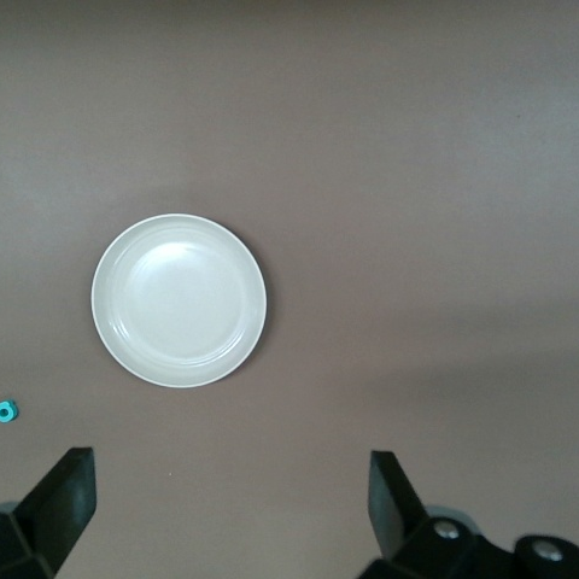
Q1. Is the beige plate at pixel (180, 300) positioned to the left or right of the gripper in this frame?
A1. Left.

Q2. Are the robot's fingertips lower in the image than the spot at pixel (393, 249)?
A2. Yes.

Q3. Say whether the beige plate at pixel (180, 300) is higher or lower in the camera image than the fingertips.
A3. Higher.

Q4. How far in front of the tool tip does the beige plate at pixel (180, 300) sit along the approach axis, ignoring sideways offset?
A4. About 38.6 cm.

